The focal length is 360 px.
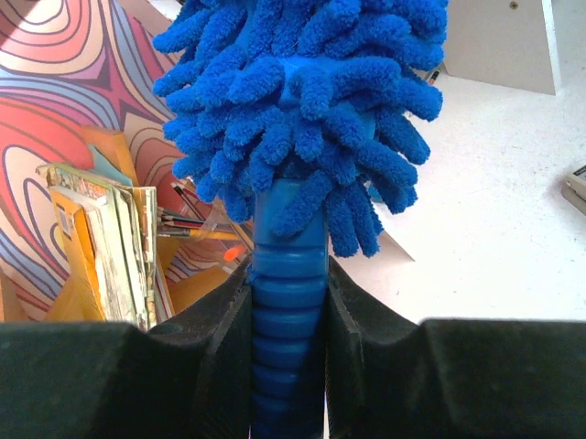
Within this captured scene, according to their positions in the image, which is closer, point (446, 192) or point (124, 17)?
point (446, 192)

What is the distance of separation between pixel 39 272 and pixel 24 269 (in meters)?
0.019

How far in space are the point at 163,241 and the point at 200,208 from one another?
0.272 ft

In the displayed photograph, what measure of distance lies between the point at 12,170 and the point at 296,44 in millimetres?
518

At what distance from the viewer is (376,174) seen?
10.8 centimetres

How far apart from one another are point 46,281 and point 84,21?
1.195 feet

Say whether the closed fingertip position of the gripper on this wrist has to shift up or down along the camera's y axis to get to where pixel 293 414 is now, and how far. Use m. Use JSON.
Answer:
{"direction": "down", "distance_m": 0.040}

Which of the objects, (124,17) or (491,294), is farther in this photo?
(124,17)

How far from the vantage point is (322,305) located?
10.9cm

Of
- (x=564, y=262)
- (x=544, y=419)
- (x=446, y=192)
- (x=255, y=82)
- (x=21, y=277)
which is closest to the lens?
(x=544, y=419)

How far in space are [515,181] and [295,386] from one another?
0.379 m

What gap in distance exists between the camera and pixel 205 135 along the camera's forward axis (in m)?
0.103

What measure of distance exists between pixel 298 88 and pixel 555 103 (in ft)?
1.424

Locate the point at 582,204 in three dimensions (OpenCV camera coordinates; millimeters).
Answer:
(270, -14, 332)

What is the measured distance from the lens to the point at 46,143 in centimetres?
47.6

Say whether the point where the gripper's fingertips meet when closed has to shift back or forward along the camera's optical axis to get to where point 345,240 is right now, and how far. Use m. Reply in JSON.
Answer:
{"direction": "back", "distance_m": 0.042}

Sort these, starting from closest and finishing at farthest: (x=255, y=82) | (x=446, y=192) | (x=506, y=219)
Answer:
(x=255, y=82), (x=506, y=219), (x=446, y=192)

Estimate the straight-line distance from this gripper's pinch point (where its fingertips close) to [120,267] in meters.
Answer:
0.226

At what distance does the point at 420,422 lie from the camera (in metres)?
0.042

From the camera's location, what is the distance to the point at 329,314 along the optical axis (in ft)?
0.337

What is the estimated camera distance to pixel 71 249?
397 millimetres

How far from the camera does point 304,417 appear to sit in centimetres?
10.8

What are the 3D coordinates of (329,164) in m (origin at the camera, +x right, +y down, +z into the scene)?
(0.010, -0.015, 0.099)

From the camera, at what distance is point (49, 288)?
522 mm

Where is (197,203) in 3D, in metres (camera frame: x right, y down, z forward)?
(-0.132, -0.022, 0.496)

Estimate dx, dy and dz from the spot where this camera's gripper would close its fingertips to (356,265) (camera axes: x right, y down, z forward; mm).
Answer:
(82, 41, 309)

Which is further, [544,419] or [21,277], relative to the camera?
[21,277]
